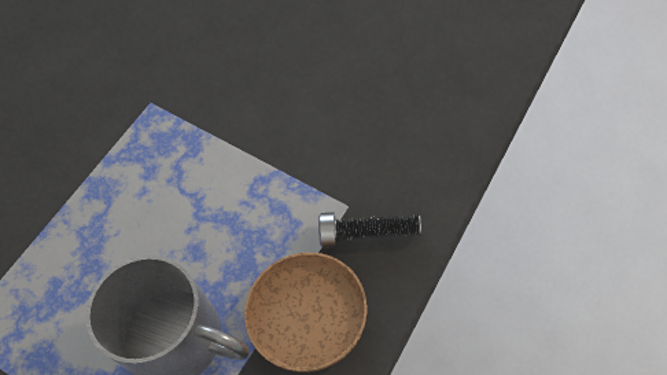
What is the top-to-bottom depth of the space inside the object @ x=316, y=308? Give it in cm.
1.5 cm.
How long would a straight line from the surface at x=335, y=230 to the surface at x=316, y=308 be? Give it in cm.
6.8 cm.
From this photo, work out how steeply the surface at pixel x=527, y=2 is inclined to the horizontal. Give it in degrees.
0°.
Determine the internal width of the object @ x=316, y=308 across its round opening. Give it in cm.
9.6 cm.
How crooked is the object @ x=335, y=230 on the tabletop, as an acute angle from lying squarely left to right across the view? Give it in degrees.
1°.
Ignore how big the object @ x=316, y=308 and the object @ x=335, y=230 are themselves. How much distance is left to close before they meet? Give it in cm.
0.8 cm.
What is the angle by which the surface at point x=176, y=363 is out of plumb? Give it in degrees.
0°.
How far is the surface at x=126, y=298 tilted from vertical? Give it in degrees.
0°.
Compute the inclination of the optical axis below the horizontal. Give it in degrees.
63°.
